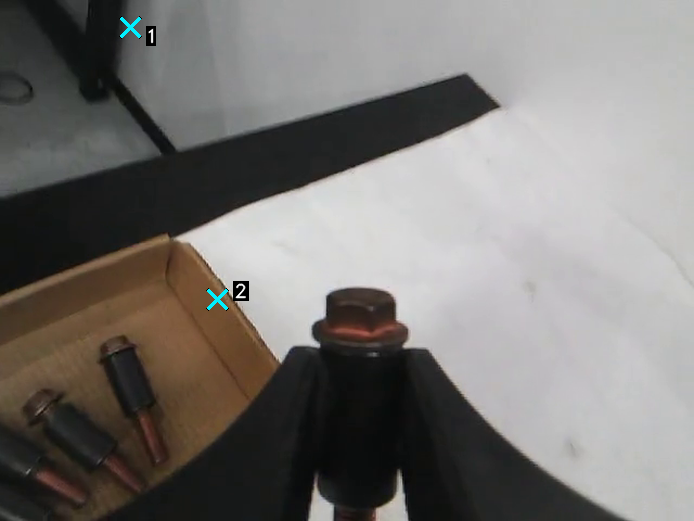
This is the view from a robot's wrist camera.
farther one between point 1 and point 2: point 1
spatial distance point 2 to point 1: 41.3 inches
